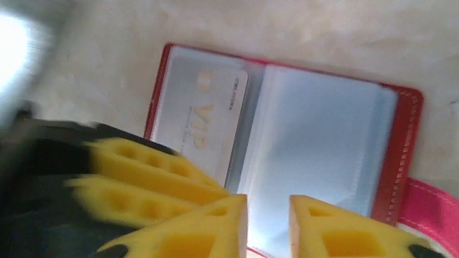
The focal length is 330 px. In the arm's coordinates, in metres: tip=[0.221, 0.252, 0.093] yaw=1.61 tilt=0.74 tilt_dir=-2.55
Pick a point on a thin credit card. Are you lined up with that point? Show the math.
Thin credit card: pixel (203, 91)
Going straight down, the gripper lands at: (332, 181)
Offset right in the picture: about -0.077 m
Offset up in the picture: about 0.049 m
Picture right, in the arm's axes = (cos(yaw), sin(yaw)) = (cos(1.61), sin(1.61)) = (-0.039, 0.999)
Picture up, in the arm's axes = (-sin(yaw), cos(yaw)) = (-0.999, -0.039)
Move = offset right * picture right + offset up * picture up = -0.077 * (-0.039, 0.999) + 0.049 * (-0.999, -0.039) = (-0.046, -0.079) m
Target = tip + move = (0.221, 0.252) + (-0.046, -0.079) = (0.175, 0.173) m
Distance to move = sqrt((-0.046)^2 + (-0.079)^2) = 0.091 m
Lined up (within 0.02 m)? 0.091 >= 0.02, so no
